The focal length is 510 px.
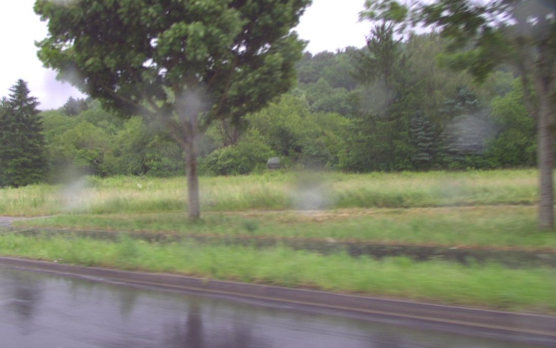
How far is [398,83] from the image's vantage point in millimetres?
59033

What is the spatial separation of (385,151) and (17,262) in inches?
2070

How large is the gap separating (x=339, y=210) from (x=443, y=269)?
1359 centimetres

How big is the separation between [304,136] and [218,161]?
13077 mm

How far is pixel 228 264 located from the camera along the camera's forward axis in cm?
795

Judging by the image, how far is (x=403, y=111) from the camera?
197 ft

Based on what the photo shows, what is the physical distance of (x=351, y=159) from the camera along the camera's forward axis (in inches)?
2403

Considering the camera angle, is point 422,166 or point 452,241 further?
point 422,166

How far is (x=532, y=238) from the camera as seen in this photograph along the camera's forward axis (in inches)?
419

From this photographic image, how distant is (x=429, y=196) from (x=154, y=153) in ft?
169

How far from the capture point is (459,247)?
33.6 ft

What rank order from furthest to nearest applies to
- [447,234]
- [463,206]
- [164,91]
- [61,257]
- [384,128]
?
1. [384,128]
2. [463,206]
3. [164,91]
4. [447,234]
5. [61,257]

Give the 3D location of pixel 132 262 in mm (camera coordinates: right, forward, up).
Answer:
(-2565, 8632, -1508)

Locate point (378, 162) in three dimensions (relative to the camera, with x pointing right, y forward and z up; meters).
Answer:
(11.13, 60.48, 1.28)

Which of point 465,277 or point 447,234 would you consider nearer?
point 465,277

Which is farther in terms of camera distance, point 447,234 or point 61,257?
point 447,234

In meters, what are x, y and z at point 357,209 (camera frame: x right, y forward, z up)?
(3.14, 21.43, -1.41)

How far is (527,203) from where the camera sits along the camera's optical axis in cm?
2156

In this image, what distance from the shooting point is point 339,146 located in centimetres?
7002

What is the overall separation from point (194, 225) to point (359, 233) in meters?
5.31

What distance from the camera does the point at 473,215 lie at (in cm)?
1735

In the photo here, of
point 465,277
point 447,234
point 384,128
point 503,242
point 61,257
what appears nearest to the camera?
point 465,277

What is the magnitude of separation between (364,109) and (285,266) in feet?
184
